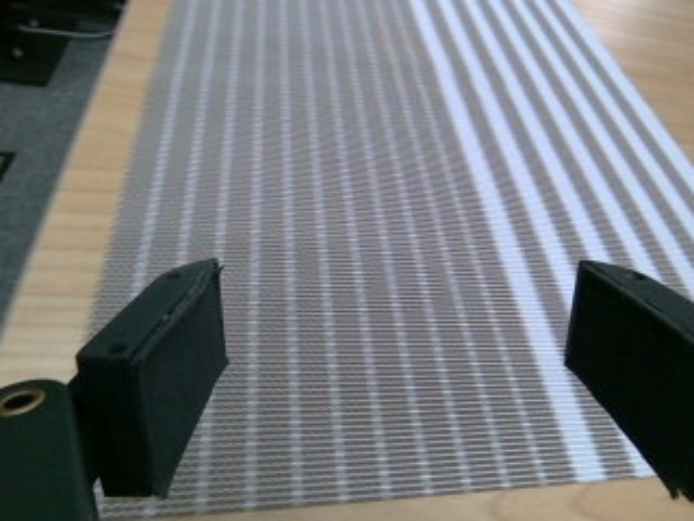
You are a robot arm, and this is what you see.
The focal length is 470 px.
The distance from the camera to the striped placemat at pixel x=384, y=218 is 8 inches.
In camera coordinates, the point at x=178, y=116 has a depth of 8 inches.
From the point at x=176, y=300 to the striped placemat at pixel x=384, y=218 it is 5 inches.
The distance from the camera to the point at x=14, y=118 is 41 inches.
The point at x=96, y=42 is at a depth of 50 inches.
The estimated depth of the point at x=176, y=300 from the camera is 3 inches.
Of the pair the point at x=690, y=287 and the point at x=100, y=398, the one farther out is the point at x=690, y=287.
